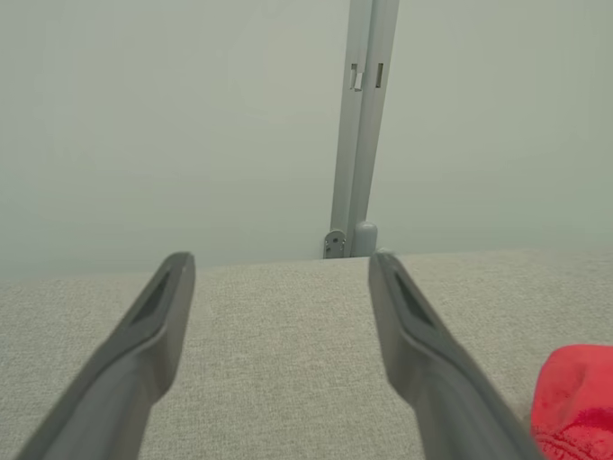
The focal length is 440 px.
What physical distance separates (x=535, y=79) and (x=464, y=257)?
15.94 inches

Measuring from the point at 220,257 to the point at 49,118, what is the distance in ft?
1.04

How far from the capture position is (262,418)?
24.9 cm

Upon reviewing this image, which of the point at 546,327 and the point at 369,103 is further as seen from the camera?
the point at 369,103

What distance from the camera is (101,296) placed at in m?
0.35

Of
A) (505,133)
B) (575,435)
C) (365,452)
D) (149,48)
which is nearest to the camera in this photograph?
(575,435)

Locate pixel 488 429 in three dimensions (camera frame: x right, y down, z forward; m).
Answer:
(0.027, 0.030, 0.067)

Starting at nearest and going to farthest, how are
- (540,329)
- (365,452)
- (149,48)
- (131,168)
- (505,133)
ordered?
(365,452) → (540,329) → (149,48) → (131,168) → (505,133)

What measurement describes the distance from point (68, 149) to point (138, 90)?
0.423 ft

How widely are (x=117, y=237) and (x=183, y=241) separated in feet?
0.33

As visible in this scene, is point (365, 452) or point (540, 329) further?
point (540, 329)

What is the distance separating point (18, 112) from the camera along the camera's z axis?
1.802 feet

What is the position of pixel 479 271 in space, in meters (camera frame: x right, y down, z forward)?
(0.162, 0.039, 0.427)

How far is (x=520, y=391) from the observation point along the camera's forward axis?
11.09 inches

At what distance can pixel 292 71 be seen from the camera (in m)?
0.61

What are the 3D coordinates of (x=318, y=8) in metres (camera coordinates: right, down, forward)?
(0.015, -0.288, 0.583)

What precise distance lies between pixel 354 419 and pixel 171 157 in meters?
0.48

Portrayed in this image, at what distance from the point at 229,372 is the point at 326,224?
0.48 m

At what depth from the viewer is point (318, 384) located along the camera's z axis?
274mm

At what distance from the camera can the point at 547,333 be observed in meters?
0.34

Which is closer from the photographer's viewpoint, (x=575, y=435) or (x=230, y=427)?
(x=575, y=435)

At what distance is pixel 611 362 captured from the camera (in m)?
0.22

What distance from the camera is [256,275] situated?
396 millimetres
